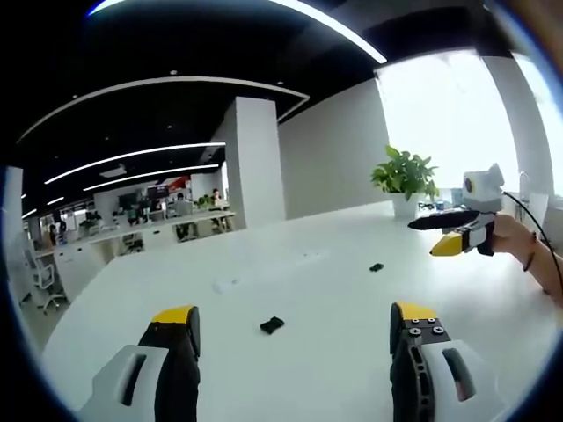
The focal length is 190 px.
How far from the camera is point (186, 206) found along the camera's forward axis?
2672mm

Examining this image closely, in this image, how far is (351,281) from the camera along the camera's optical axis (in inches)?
12.58

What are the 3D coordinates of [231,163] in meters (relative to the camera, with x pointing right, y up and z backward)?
(-1.009, 0.980, -3.043)

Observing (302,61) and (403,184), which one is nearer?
(403,184)

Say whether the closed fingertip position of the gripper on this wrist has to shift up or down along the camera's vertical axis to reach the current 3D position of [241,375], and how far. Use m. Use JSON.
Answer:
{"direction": "down", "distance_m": 0.109}

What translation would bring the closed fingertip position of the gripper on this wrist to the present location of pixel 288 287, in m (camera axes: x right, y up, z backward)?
(0.000, -0.073, -0.207)

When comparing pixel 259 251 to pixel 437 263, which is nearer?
pixel 437 263

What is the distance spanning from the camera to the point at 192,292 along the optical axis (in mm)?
324

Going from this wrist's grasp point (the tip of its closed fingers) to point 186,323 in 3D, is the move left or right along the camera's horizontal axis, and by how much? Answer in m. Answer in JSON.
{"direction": "left", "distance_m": 0.051}

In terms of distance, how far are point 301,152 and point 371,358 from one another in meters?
3.698

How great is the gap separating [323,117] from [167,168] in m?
4.779

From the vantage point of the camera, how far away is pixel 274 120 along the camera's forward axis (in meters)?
3.066

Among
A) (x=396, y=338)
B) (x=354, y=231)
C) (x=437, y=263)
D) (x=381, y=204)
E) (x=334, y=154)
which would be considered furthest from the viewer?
(x=334, y=154)

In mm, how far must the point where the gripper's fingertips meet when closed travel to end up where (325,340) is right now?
121

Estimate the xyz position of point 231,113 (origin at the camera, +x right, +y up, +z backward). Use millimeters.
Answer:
(-1039, 1908, -2845)

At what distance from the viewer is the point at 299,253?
50.4cm

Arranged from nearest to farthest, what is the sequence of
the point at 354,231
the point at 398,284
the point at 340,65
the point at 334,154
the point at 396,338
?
1. the point at 396,338
2. the point at 398,284
3. the point at 354,231
4. the point at 340,65
5. the point at 334,154

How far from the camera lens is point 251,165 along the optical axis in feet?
9.676

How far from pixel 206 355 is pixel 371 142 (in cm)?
279.4

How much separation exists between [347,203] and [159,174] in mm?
5394

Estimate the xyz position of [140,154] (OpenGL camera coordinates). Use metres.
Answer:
(-4.246, 1.875, -3.789)

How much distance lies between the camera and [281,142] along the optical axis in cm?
398.7

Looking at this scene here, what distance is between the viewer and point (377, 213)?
988mm

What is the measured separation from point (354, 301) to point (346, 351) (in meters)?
0.102

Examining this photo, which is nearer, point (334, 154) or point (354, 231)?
point (354, 231)

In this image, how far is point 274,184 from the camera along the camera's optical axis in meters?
3.217

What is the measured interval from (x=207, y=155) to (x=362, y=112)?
4.670 metres
